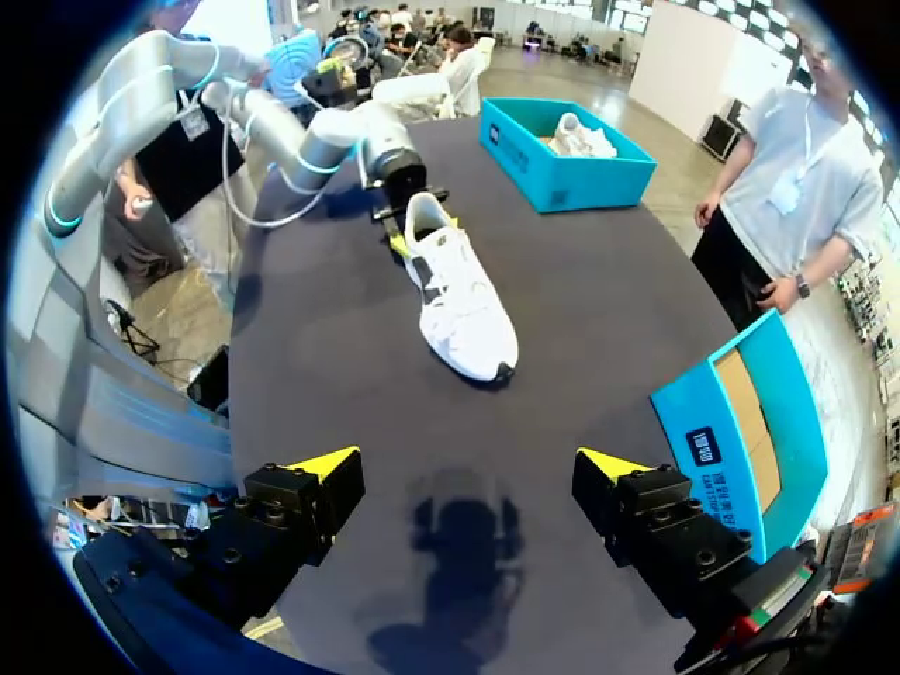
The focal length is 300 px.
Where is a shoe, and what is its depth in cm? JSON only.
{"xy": [464, 322], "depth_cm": 36.1}
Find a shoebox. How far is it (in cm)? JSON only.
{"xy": [557, 183], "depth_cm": 49.0}
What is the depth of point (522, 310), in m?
0.451
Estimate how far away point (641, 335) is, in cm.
44.1
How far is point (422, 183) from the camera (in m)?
0.440
